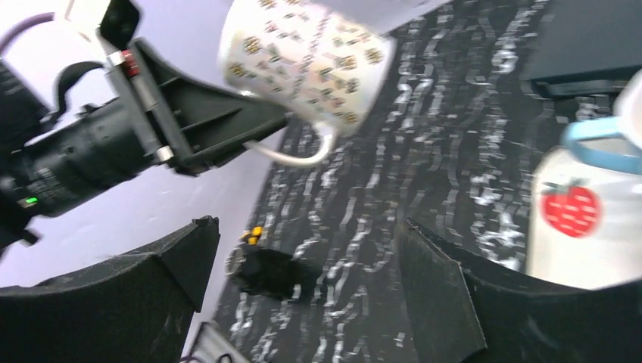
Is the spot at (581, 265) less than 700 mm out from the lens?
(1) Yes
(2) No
1
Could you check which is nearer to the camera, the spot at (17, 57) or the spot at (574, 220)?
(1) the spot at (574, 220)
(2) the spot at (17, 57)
1
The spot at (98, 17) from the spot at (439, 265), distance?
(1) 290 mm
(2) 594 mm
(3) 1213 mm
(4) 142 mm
1
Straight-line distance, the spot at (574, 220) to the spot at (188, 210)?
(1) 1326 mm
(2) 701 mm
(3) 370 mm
2
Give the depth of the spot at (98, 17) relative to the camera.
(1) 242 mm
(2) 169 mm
1
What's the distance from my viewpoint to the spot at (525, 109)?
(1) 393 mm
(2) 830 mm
1
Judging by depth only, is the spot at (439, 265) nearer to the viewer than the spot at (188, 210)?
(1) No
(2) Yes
2
